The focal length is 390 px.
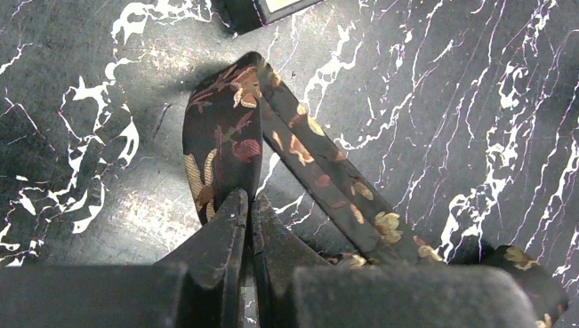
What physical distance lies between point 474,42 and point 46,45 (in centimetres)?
33.7

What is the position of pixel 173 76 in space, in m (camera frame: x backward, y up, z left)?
(-0.241, 0.056, 0.075)

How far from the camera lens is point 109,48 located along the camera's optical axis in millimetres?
221

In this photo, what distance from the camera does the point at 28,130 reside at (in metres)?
0.21

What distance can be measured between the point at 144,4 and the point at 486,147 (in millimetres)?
324

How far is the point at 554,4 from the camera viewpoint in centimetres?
38.8

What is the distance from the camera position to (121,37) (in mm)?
223

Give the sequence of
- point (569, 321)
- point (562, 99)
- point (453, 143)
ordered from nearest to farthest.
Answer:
1. point (453, 143)
2. point (562, 99)
3. point (569, 321)

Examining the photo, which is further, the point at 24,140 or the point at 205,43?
the point at 205,43

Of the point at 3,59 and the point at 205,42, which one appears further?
the point at 205,42

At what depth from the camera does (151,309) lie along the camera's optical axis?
31mm

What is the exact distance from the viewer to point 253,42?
261 millimetres

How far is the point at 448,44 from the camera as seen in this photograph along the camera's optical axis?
33.7 centimetres

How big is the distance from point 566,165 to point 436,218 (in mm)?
185

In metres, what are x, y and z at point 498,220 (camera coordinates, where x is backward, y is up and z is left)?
(-0.405, -0.056, -0.208)

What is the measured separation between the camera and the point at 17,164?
209 millimetres

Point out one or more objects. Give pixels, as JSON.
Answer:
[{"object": "tie", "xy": [227, 138]}]

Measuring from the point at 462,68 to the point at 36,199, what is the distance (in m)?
0.35
